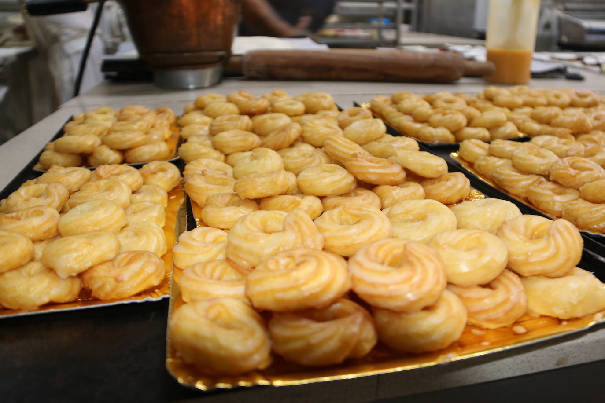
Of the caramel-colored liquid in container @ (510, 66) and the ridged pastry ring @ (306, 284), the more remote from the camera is the caramel-colored liquid in container.
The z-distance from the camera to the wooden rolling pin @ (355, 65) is 96.9 cm.
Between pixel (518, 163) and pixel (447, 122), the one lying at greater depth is pixel (447, 122).
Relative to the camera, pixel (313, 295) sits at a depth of 37.2 cm.
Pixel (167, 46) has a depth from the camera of 83.3 cm.
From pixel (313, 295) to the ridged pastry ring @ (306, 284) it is 0.8 cm.
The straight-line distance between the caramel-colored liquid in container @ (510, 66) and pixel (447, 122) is 35.2 cm.
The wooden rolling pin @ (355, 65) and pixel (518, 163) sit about 45.0 cm from each other.
